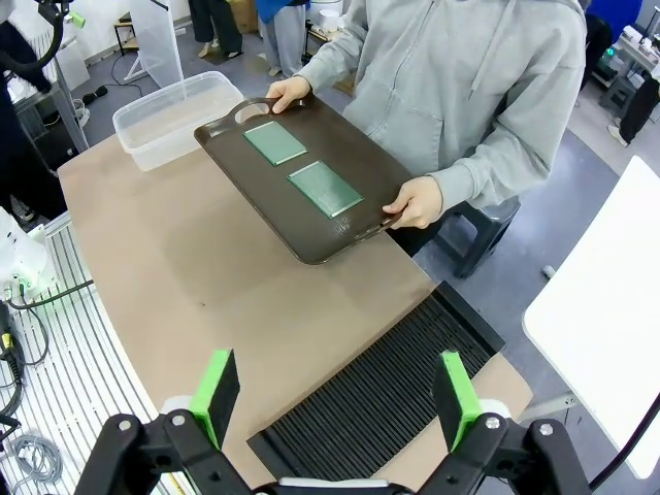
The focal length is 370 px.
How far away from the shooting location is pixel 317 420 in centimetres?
58.8

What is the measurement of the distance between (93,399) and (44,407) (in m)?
0.156

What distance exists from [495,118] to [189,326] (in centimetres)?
70.5

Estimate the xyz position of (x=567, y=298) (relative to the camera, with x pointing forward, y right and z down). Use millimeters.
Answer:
(760, 575, 101)

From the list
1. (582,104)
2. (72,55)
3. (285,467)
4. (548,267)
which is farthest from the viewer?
(582,104)

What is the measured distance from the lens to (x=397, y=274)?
764 mm

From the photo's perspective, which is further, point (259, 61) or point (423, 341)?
point (259, 61)

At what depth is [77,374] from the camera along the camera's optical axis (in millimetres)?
704

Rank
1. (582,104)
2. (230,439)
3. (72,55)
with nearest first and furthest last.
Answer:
(230,439) → (72,55) → (582,104)

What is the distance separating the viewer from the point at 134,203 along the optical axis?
2.589ft

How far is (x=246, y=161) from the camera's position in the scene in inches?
25.88

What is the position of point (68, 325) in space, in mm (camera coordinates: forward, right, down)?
(759, -660, 174)

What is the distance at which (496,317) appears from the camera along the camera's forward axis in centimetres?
165.4

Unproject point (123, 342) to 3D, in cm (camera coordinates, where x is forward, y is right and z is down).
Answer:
(63.5, -40.6, 16.9)

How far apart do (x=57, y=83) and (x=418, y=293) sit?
1819 mm

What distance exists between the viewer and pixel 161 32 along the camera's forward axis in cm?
163.4

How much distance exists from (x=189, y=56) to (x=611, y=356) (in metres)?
3.167

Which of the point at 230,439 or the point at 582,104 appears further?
the point at 582,104

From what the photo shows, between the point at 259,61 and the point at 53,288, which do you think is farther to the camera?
the point at 259,61

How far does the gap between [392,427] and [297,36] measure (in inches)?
88.05

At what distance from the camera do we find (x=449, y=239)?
184.8 centimetres

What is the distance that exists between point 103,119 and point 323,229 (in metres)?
2.298

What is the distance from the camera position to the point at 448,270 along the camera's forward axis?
1759 millimetres
